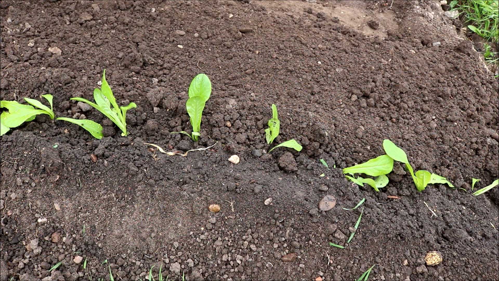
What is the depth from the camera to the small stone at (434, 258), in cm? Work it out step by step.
Opposite edges: (424, 258), (442, 258)
Real size across the line of sight: about 2.6 cm
Size in the image = 442 - 424 = 18 px
Focal length: about 910 px
Distance = focal length * real size / size in the image = 910 * 2.6 / 18 = 131.4 cm
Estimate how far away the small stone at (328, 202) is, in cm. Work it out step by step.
Opposite edges: (318, 203), (336, 203)
Real size across the line of sight: about 2.6 cm
Size in the image = 336 - 318 = 18 px
Distance = focal length * real size / size in the image = 910 * 2.6 / 18 = 131.4 cm
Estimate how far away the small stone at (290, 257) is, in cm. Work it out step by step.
Opposite edges: (280, 258), (297, 255)
Real size across the line of sight: about 2.4 cm
Size in the image = sqrt((297 - 280)^2 + (258 - 255)^2) = 17 px
Distance = focal length * real size / size in the image = 910 * 2.4 / 17 = 128.5 cm
